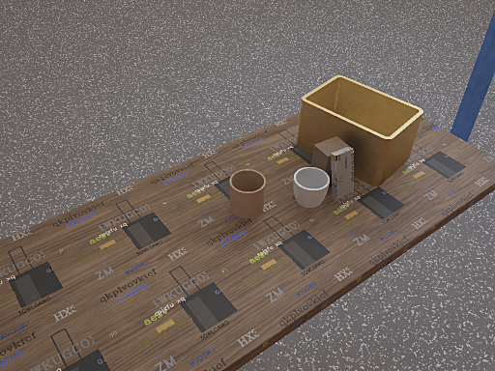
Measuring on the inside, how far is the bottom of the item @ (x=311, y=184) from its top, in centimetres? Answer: approximately 5.3 centimeters
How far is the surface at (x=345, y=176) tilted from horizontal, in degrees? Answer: approximately 75 deg
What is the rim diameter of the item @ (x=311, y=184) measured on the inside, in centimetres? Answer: approximately 7.0 centimeters
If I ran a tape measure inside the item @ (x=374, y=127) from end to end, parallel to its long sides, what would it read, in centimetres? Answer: approximately 22.7 centimeters
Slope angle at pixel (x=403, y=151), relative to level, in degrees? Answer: approximately 90 deg
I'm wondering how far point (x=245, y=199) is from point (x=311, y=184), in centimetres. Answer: approximately 18.5 centimeters
